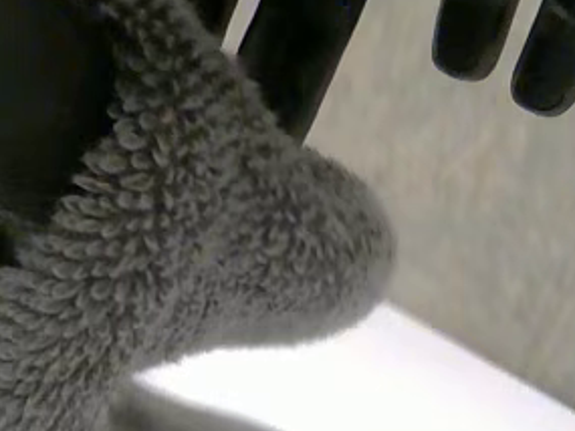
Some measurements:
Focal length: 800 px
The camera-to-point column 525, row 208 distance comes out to 675 millimetres.
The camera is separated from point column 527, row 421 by 586 millimetres.
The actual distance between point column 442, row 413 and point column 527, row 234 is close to 191 millimetres.
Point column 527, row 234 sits 673 millimetres from the camera.
